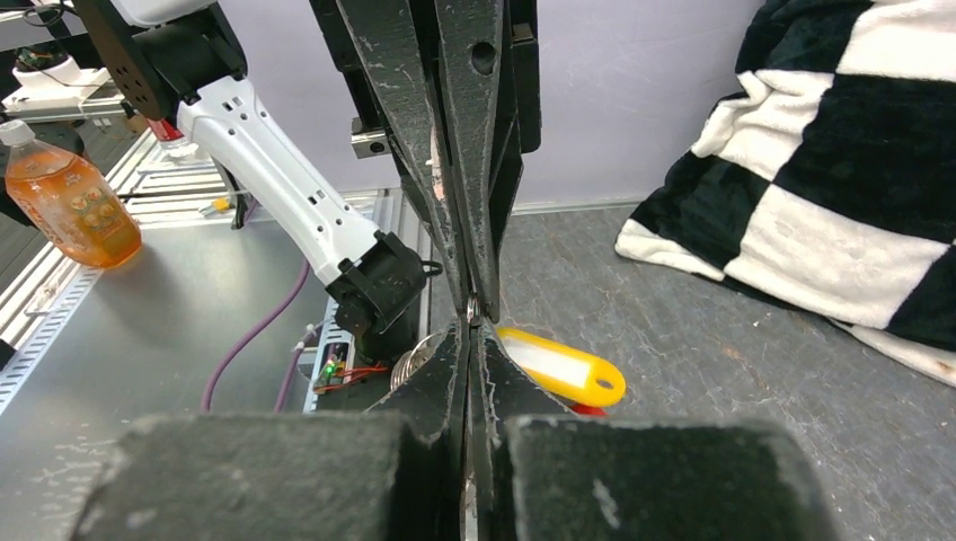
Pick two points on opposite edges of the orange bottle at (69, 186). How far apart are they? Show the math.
Physical size ≈ 9.8 cm
Edges: (34, 222), (90, 165)
Size in the image = √((90 - 34)² + (222 - 165)²) = 80 px
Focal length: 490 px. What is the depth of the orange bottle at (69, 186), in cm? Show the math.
Depth = focal length × physical size / size in the image = 490 × 9.8 / 80 = 60.0 cm
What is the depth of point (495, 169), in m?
0.17
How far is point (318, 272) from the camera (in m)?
0.45
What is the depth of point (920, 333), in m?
0.49
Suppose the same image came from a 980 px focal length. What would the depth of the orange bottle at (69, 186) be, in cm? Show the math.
Depth = focal length × physical size / size in the image = 980 × 9.8 / 80 = 120.0 cm
